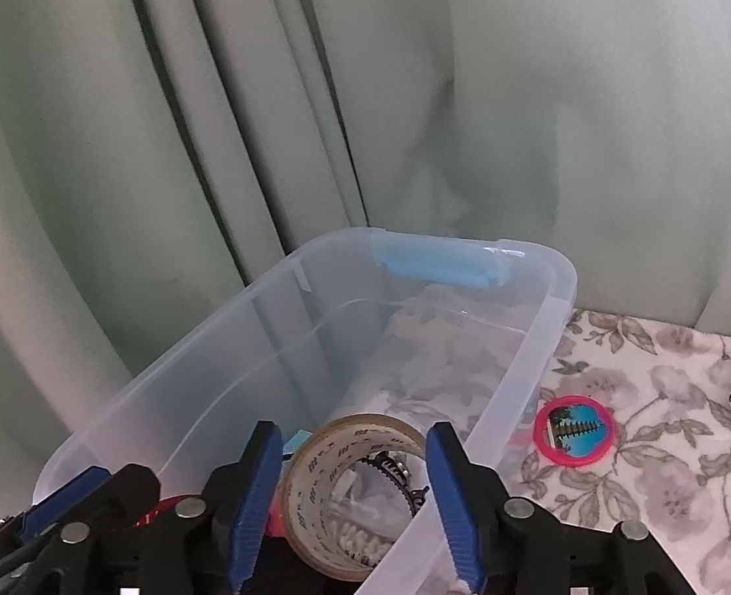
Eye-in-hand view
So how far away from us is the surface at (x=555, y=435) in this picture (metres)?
0.287
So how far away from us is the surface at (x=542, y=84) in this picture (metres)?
0.269
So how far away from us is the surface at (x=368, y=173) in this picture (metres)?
0.397
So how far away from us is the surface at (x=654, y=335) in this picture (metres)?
0.330
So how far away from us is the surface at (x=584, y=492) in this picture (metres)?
0.239
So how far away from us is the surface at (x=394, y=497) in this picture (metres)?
0.214
